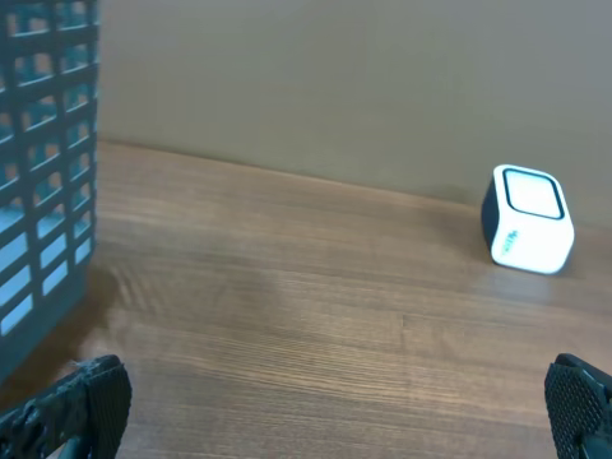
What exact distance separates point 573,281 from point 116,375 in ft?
1.716

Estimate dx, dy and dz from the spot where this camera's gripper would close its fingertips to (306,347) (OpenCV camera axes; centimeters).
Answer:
(-0.6, 6.1, 23.7)

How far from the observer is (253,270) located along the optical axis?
1.348ft

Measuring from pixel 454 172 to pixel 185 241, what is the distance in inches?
15.58

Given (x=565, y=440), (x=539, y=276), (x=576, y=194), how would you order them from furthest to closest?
(x=576, y=194) → (x=539, y=276) → (x=565, y=440)

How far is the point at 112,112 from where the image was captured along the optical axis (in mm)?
623

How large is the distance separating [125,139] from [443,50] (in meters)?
0.472

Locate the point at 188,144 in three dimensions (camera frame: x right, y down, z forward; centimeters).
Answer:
(-17.4, -12.6, 63.4)

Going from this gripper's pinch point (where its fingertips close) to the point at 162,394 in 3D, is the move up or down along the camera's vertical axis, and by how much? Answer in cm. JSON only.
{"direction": "down", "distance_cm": 7.6}

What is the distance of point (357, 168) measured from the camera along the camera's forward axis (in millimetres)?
620

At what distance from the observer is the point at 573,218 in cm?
61.8

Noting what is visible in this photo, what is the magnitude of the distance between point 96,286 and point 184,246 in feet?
0.298

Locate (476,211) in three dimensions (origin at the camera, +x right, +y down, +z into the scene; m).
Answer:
(0.258, -0.028, 0.607)

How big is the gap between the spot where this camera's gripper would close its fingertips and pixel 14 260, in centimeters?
22.1

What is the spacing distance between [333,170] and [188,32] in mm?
268

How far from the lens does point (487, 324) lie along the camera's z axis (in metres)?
0.383

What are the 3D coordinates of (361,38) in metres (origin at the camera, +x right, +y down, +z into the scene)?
(0.072, -0.246, 0.528)

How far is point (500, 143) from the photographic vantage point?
57.2 cm

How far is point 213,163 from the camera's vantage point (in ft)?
2.041

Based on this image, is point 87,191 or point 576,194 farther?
point 576,194

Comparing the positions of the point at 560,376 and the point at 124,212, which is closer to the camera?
the point at 560,376

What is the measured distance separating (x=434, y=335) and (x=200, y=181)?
0.361m

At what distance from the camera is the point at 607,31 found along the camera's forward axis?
0.483 m

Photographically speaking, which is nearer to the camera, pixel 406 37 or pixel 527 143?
pixel 406 37

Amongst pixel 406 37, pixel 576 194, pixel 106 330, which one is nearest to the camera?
pixel 106 330

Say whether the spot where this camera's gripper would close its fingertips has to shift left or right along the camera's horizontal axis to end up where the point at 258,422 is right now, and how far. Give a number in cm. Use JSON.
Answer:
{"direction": "left", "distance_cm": 3.8}

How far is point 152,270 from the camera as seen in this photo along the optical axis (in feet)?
1.288
